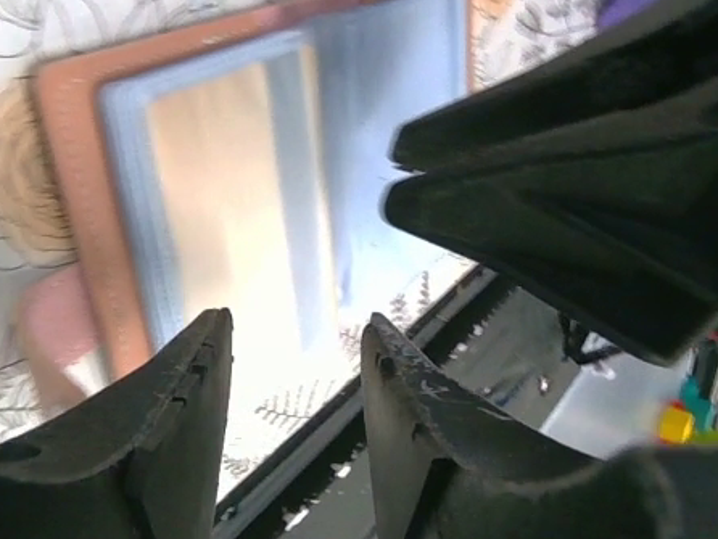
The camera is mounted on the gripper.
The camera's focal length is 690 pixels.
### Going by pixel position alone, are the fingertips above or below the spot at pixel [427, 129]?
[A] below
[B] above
[A] below

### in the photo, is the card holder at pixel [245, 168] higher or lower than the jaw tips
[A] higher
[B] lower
[A] higher

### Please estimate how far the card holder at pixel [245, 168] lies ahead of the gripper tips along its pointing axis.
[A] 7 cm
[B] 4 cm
[B] 4 cm

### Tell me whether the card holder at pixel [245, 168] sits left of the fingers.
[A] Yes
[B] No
[A] Yes

